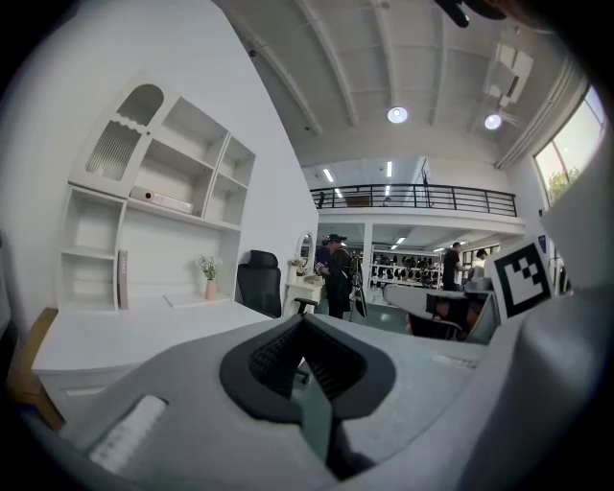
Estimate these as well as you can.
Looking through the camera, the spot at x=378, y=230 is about 471.6 centimeters away.
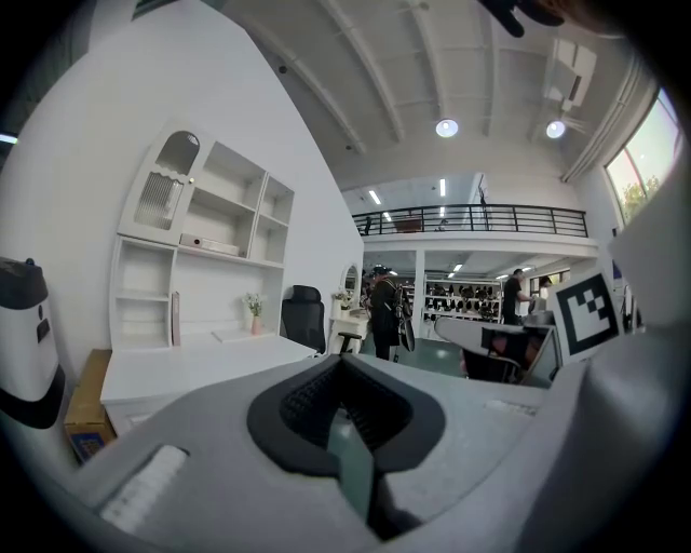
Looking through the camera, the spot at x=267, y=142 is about 112.8 centimeters away.
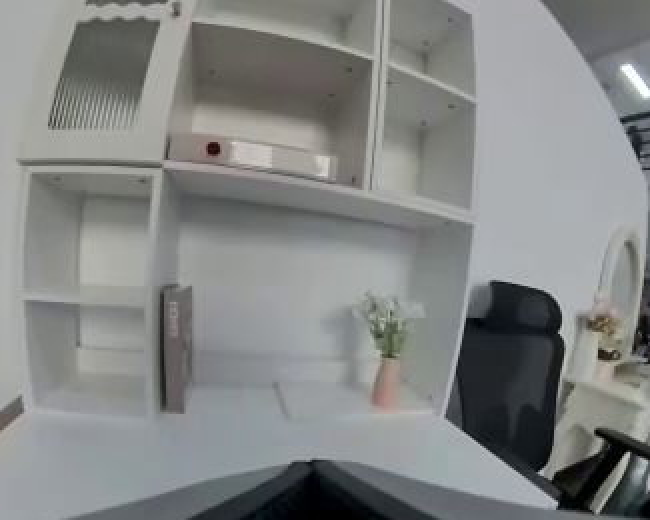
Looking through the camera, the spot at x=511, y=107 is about 106.8 centimeters away.
